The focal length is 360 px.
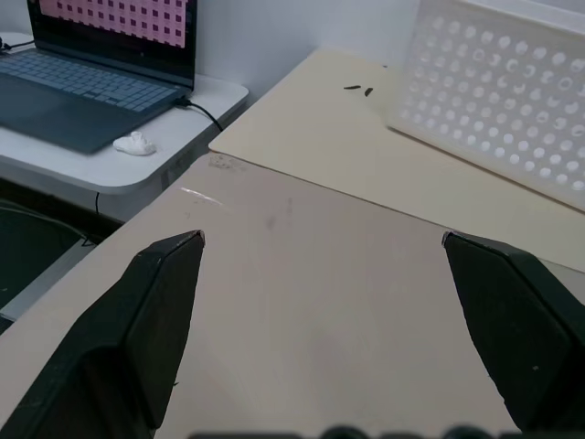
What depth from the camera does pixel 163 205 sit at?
0.252 metres

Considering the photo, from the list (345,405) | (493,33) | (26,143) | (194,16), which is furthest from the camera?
(194,16)

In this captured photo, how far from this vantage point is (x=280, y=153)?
0.333m

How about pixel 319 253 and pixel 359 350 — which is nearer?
pixel 359 350

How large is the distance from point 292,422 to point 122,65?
638 millimetres

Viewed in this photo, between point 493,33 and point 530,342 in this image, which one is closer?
point 530,342

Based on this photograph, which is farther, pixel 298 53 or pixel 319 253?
pixel 298 53

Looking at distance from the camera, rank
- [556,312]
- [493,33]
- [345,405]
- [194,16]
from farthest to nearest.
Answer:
[194,16]
[493,33]
[345,405]
[556,312]

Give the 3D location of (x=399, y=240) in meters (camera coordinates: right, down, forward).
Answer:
(0.079, 0.015, 0.266)

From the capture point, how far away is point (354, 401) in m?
0.168

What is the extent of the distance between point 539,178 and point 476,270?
1.071ft

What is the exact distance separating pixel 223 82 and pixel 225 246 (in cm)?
51.6

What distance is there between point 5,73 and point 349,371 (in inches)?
25.54

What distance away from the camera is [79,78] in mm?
558

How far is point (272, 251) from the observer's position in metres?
0.235

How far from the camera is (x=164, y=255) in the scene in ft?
0.254

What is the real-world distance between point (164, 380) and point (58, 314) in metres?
0.139

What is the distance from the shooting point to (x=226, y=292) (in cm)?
20.4

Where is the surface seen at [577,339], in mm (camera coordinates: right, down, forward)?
(46, 19, 58)

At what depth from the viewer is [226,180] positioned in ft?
0.937

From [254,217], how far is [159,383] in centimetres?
19.1

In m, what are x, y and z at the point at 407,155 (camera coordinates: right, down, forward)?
(0.118, -0.068, 0.370)

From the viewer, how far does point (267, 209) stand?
26.7 cm
